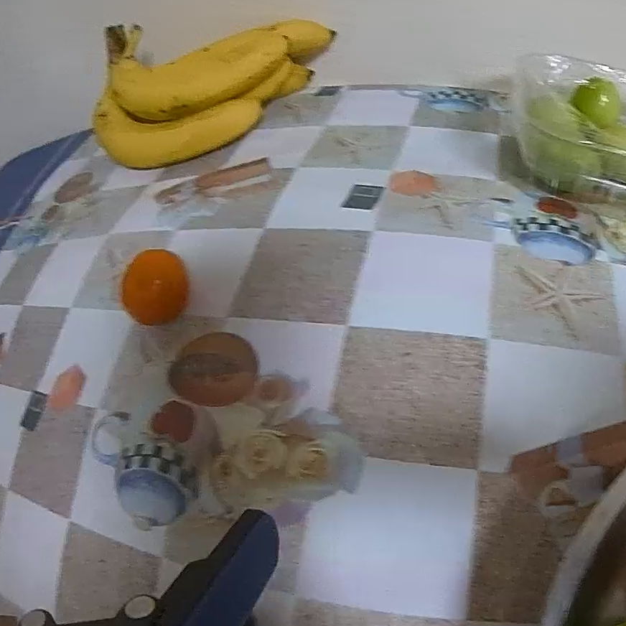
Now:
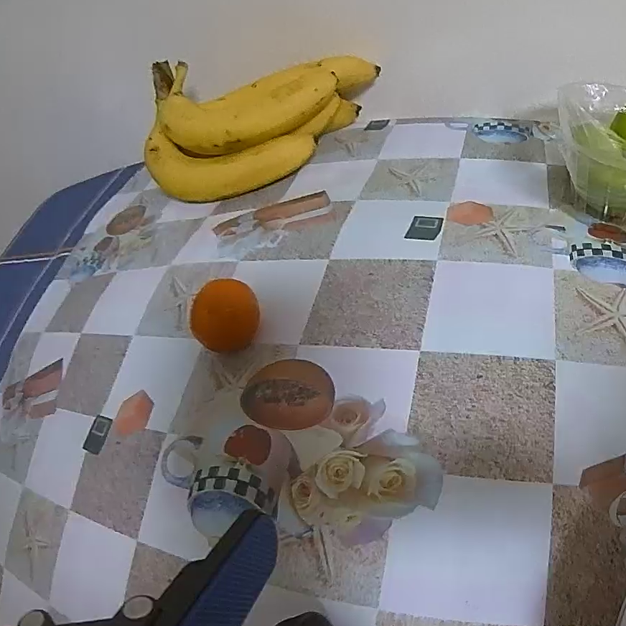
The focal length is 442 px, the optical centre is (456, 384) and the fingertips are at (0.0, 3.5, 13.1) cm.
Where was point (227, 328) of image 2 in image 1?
[156, 300]
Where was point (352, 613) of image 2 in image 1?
[271, 599]
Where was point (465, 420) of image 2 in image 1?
[390, 399]
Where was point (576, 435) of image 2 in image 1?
[507, 419]
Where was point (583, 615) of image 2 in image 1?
[507, 608]
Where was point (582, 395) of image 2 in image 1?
[515, 376]
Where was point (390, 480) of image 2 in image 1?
[311, 461]
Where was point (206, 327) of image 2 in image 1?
[136, 299]
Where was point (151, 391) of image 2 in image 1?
[84, 365]
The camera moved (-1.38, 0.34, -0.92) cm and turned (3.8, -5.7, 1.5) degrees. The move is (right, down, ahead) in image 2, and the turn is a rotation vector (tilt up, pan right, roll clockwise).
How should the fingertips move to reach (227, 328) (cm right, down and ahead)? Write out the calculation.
Same point in image 1: (156, 300)
Lens distortion: too large to triangulate
Depth ≈ 20.6 cm
Right of the camera ≈ -11.9 cm
Down from the camera ≈ -2.9 cm
From the fingertips = (right, down, depth) - fingertips = (-11.9, -2.9, 20.6) - (0.0, 3.5, 13.1) = (-11.9, -6.4, 7.5) cm
Between the fingers? no
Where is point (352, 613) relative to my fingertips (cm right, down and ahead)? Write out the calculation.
Same point in image 1: (271, 599)
Lens distortion: too large to triangulate
Depth ≈ 16.0 cm
Right of the camera ≈ -4.2 cm
Down from the camera ≈ 9.4 cm
From the fingertips = (right, down, depth) - fingertips = (-4.2, 9.4, 16.0) - (0.0, 3.5, 13.1) = (-4.2, 5.9, 2.9) cm
Between the fingers? no
